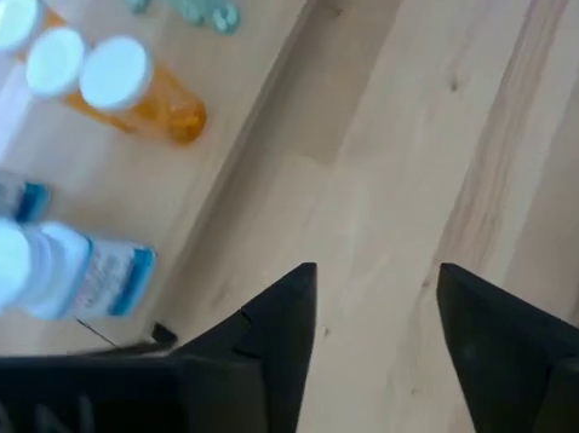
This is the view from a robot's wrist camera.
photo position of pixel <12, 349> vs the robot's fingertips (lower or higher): lower
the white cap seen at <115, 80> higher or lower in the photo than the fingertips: higher
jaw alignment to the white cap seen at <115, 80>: 13.8 centimetres left; 5.4 centimetres up
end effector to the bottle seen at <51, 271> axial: 8.0 centimetres
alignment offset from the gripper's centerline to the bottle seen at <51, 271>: 15.8 centimetres left; 3.8 centimetres down
